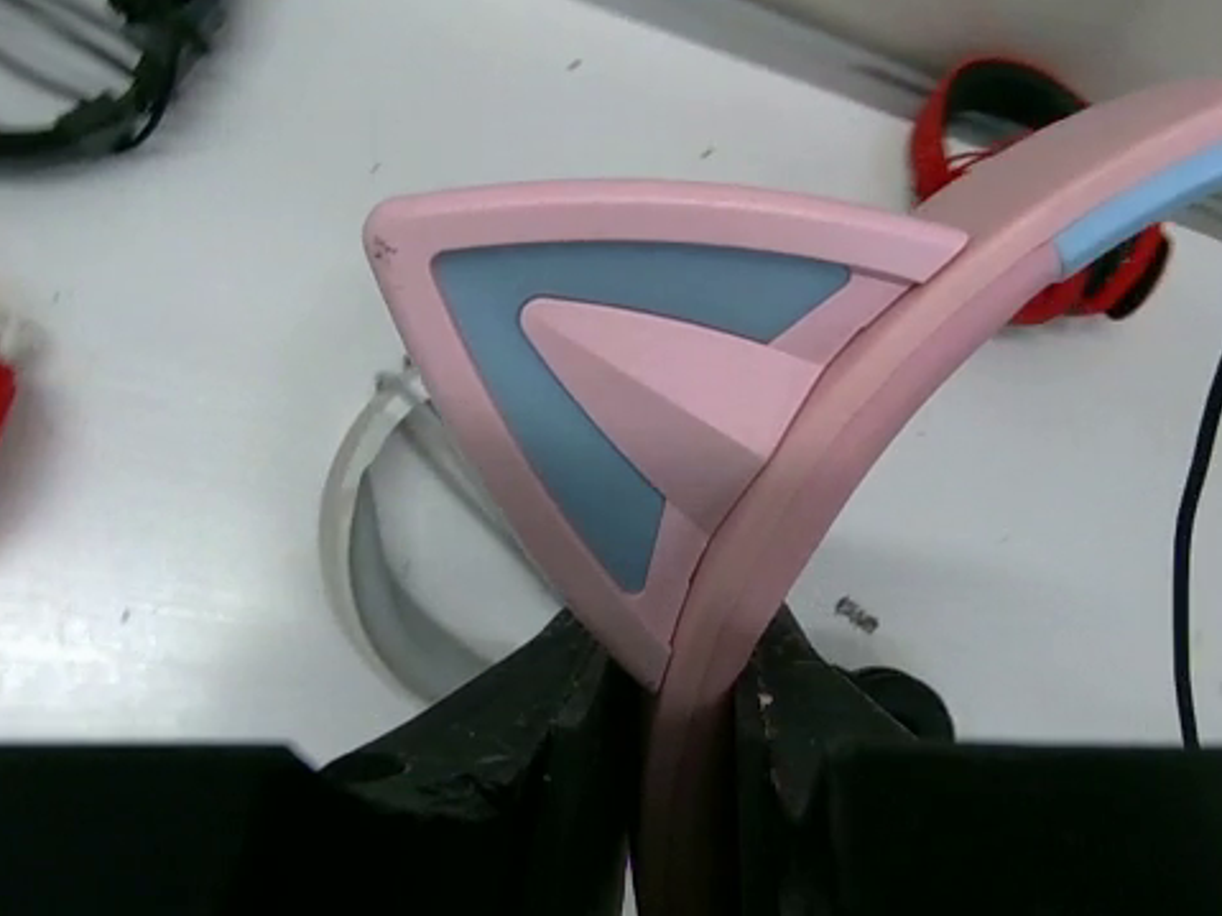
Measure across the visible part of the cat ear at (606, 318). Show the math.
Real size: about 3.8 cm
Opposite edges: (432, 196), (778, 439)
Apparent size = sqrt((778 - 432)^2 + (439 - 196)^2) = 423 px
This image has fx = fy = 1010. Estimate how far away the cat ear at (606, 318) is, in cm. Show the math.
Distance = focal length * real size / apparent size = 1010 * 3.8 / 423 = 9.1 cm
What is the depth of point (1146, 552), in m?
0.651
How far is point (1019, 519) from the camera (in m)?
0.611
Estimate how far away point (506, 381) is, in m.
0.093
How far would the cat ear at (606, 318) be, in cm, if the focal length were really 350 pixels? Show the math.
Distance = focal length * real size / apparent size = 350 * 3.8 / 423 = 3.1 cm
